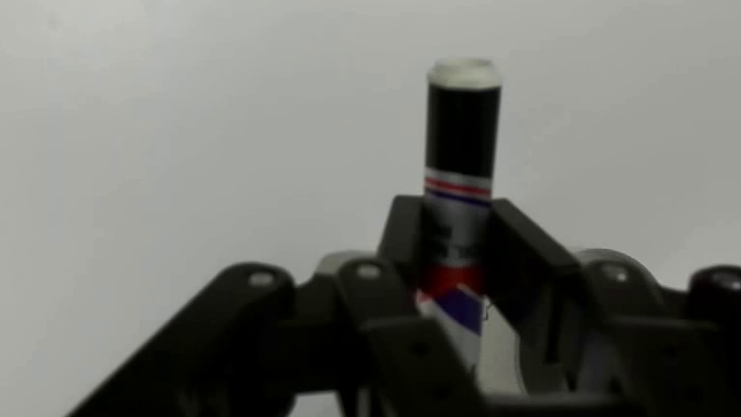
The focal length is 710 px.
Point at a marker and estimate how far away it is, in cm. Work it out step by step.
Pixel: (463, 79)
Edge pixels: (425, 214), (487, 217)
Span in the image = √((487 − 425)² + (217 − 214)²) = 62 px
Actual span ≈ 1.4 cm
Depth = focal length × actual span / span in the image = 710 × 1.4 / 62 = 16.0 cm
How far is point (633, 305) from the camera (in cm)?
11.8
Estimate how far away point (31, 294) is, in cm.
35.9
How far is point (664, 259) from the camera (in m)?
0.483
